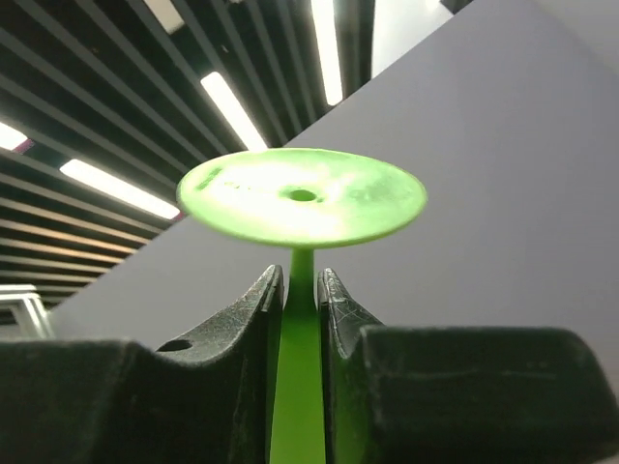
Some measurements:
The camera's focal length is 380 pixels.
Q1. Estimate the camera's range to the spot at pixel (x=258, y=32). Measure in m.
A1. roughly 2.165 meters

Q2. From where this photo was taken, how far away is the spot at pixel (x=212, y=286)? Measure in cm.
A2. roughly 65.8 centimeters

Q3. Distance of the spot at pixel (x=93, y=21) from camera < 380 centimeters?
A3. yes

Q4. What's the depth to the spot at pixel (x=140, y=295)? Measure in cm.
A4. roughly 68.5 centimeters

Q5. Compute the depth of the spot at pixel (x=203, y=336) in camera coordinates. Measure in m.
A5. roughly 0.080 meters

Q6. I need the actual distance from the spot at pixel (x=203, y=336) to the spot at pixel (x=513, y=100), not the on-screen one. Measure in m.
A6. roughly 0.660 meters

